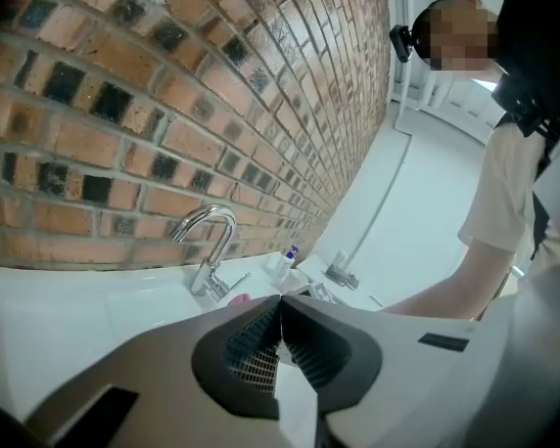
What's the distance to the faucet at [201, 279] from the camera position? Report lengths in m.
About 0.347 m.
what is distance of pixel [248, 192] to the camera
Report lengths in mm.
Roughly 418 mm.
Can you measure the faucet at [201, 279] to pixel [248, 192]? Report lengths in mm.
Best guess: 258 mm.
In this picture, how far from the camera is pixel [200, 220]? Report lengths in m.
The depth is 0.234 m.
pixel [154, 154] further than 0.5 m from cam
no
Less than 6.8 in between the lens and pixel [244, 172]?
no
